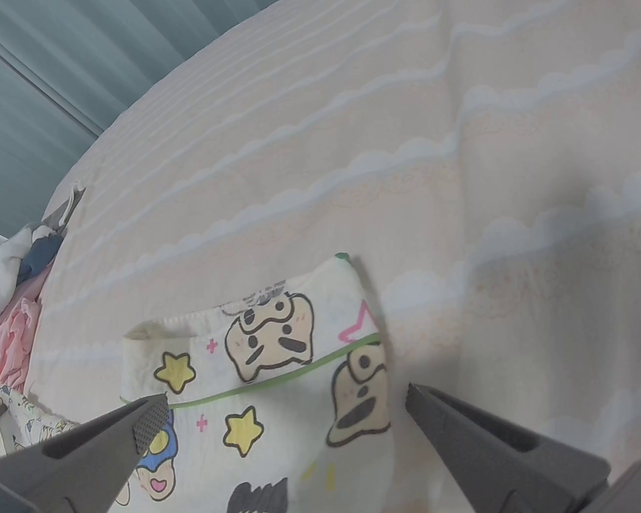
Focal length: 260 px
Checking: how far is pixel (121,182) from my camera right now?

333 mm

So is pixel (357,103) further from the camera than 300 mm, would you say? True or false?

False

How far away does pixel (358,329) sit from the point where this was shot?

105 mm

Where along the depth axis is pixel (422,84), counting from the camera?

155 mm

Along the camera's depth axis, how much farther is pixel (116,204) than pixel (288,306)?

173 mm

